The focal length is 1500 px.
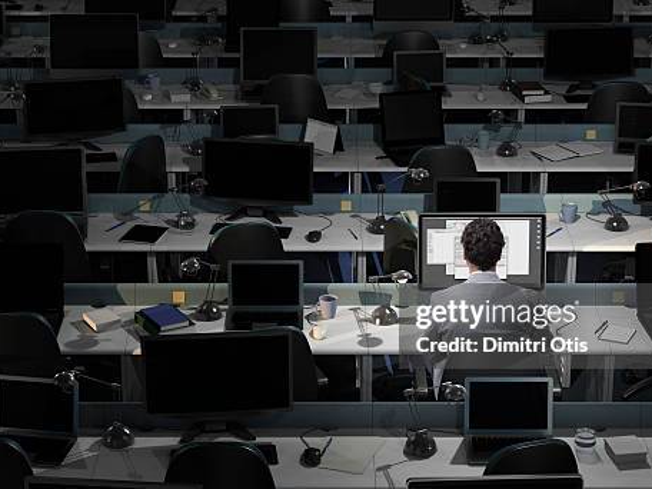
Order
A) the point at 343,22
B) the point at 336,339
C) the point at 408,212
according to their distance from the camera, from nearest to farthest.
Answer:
1. the point at 336,339
2. the point at 408,212
3. the point at 343,22

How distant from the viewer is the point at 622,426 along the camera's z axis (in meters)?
6.11

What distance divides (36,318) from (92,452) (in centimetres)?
79

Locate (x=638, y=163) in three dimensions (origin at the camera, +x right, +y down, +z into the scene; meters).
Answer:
(1.72, -0.45, 8.30)

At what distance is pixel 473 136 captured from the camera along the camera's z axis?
962cm

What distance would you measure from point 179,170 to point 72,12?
4226 millimetres

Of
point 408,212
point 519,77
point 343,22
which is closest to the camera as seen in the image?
point 408,212

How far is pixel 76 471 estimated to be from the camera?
19.2ft

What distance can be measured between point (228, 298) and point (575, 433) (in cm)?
183

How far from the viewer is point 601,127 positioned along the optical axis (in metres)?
9.66

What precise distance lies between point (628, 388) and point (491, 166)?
7.37ft

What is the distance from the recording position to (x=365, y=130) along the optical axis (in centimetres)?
968

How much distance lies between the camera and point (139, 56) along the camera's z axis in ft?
36.2

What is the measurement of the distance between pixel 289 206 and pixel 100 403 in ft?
8.73

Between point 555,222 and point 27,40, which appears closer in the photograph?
point 555,222

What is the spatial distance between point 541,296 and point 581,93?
12.8ft

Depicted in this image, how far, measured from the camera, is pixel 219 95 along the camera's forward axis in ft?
35.2

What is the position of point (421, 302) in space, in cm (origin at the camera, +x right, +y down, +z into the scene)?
(46, 28, 733)

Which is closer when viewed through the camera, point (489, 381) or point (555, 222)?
point (489, 381)

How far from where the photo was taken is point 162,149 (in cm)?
911

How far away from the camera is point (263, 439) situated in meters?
6.08

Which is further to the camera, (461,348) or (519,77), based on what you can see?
(519,77)

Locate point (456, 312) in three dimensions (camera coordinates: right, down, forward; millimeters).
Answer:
(589, 306, 6772)
